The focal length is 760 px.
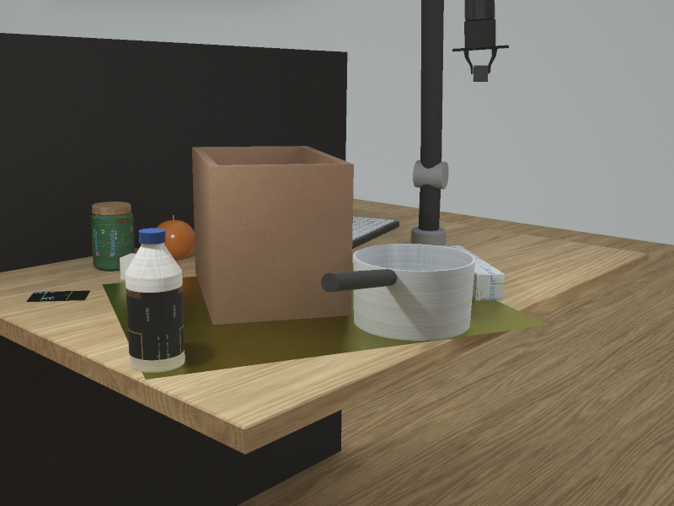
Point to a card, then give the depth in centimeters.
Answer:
(58,296), 118.6 centimeters

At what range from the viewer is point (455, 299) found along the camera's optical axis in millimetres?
1012

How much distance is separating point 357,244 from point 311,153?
1.159 ft

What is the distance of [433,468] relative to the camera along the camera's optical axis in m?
2.16

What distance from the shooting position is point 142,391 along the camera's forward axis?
0.86 meters

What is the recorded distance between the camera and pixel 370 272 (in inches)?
36.49

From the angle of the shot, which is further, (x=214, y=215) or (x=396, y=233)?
(x=396, y=233)

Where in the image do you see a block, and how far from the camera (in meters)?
(480, 73), 1.873 meters

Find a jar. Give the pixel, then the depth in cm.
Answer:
[111,234], 132.6 cm

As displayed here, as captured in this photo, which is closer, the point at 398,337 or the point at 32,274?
the point at 398,337

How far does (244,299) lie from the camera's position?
3.496 ft

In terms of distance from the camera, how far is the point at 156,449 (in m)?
1.73

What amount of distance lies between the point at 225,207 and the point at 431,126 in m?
0.62

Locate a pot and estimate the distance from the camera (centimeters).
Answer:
[409,292], 99.3 centimeters

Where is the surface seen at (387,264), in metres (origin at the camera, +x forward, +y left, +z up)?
(1.147, -0.077, -0.017)

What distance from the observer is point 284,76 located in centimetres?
184.4

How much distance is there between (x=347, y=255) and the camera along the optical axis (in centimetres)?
109.0

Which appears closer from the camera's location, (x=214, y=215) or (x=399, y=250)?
(x=214, y=215)

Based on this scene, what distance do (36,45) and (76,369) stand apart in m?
0.70

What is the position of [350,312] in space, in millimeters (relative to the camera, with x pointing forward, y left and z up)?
(1110, -19, -86)

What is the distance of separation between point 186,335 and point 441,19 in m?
0.81
